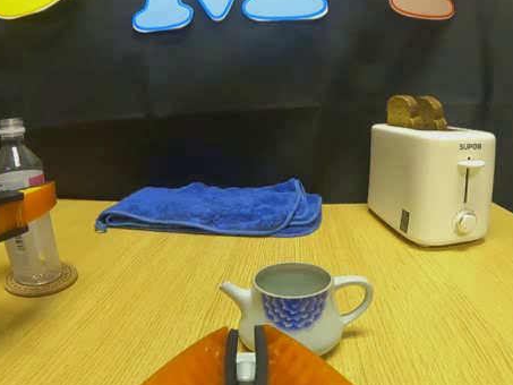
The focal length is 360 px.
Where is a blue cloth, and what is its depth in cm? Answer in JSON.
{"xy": [197, 208], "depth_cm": 53.5}
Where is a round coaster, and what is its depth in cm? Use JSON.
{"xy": [66, 280], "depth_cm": 34.6}
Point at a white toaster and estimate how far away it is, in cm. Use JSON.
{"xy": [434, 167], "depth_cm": 38.5}
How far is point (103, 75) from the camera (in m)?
0.62
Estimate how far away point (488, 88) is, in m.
0.57
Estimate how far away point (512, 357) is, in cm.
17.9
